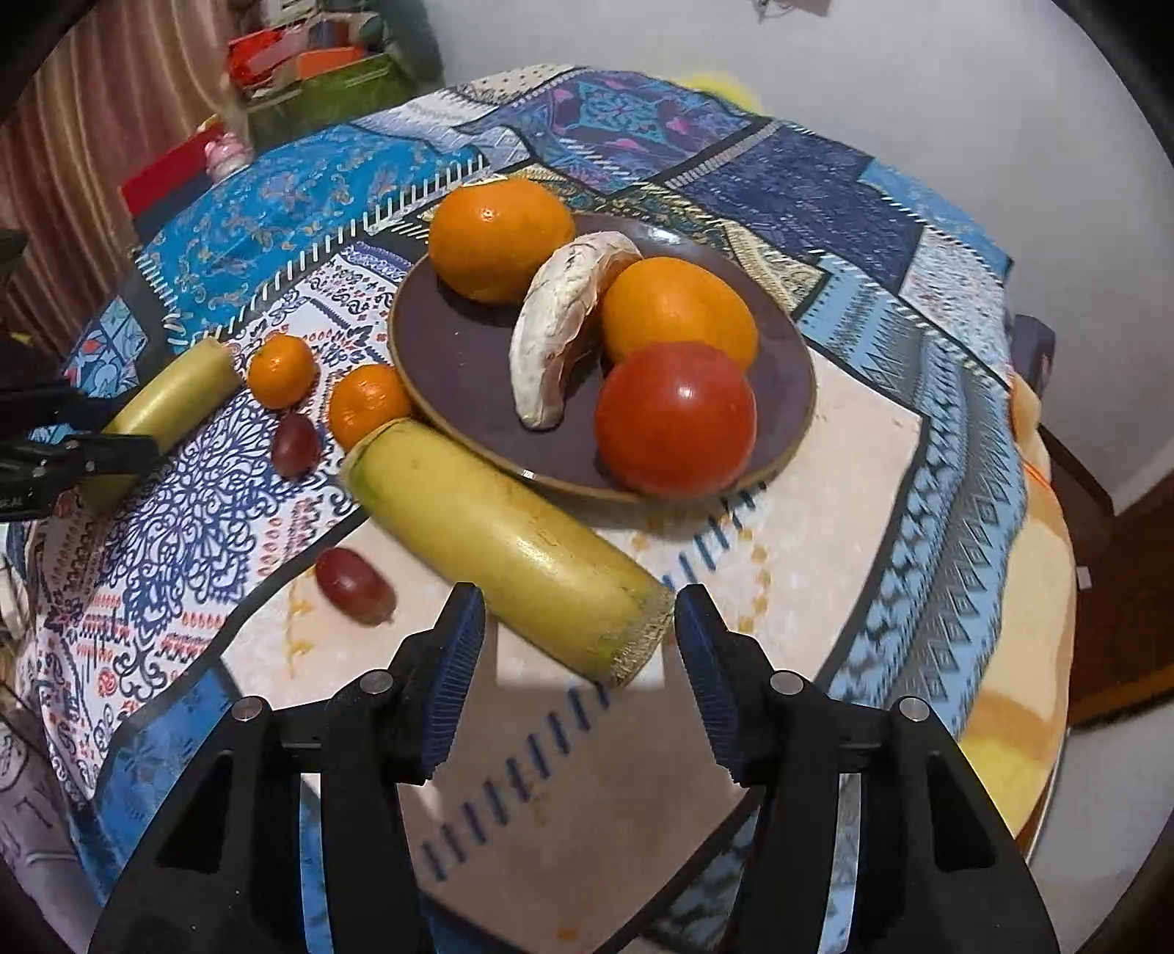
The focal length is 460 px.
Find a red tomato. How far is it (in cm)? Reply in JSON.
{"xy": [674, 412], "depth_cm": 11.7}
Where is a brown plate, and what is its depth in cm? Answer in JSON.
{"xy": [450, 343], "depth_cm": 17.9}
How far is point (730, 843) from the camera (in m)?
0.11
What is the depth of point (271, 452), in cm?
15.1
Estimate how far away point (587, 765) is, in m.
0.12
